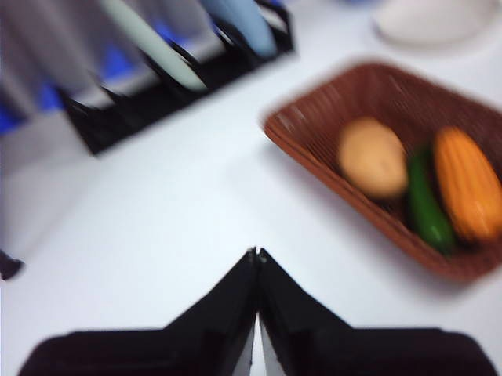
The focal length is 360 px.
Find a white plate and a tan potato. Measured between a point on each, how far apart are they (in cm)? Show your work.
White plate: pixel (416, 23), depth ≈ 66.3 cm
Tan potato: pixel (372, 158), depth ≈ 35.7 cm
Offset across the image ≈ 33.0 cm
Depth offset = 66.3 - 35.7 = 30.6 cm
Total distance = sqrt(offset across the image^2 + depth offset^2) = sqrt(33.0^2 + 30.6^2) = 45.0 cm
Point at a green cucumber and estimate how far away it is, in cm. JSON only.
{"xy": [429, 221], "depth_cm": 32.2}
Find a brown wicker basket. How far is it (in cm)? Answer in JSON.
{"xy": [409, 103], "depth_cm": 45.5}
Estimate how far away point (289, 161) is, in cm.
47.8
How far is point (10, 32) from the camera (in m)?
0.605
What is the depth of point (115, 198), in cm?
49.7
